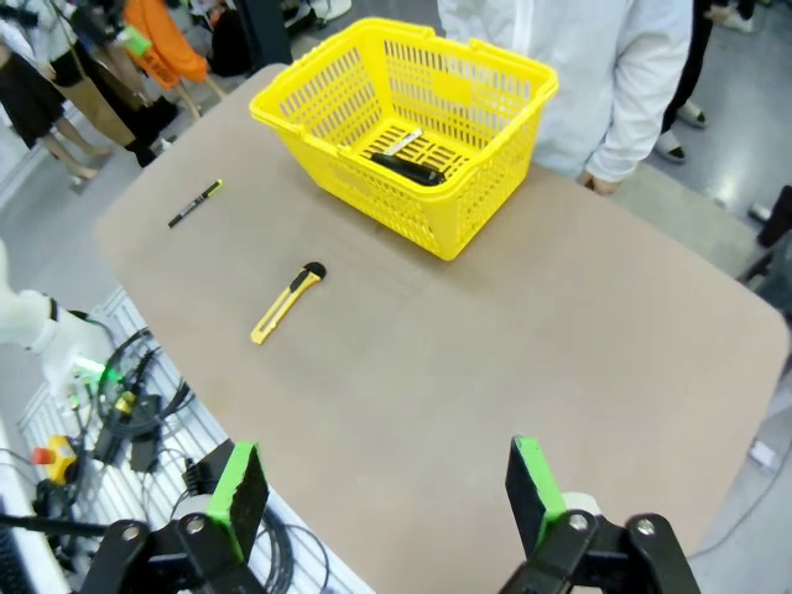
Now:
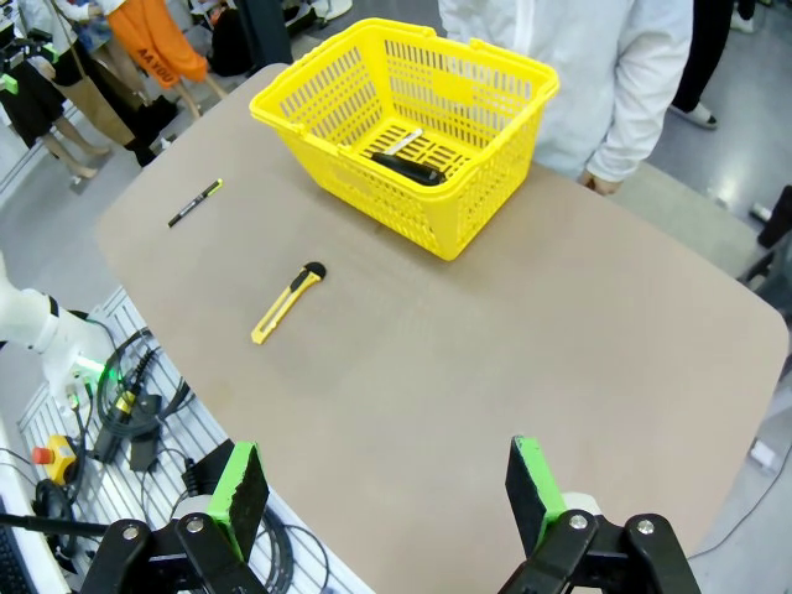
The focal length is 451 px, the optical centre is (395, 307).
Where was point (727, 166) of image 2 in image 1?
[725, 166]
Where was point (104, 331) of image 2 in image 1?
[104, 331]
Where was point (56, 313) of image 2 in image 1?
[55, 314]
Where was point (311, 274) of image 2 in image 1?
[310, 274]
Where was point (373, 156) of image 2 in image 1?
[372, 157]
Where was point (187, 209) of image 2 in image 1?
[187, 210]
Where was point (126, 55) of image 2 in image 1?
[126, 55]
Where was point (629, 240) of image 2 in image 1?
[628, 240]
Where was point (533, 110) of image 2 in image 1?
[532, 111]
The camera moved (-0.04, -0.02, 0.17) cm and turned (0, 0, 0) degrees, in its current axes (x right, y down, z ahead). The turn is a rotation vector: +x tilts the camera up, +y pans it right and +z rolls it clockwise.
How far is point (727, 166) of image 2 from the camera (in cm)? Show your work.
In image 1: (725, 166)
Lens distortion: too large to triangulate
Depth by eye ≈ 164.7 cm
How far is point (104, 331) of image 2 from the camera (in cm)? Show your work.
In image 1: (104, 331)
Lens distortion: too large to triangulate
Depth by eye ≈ 84.7 cm
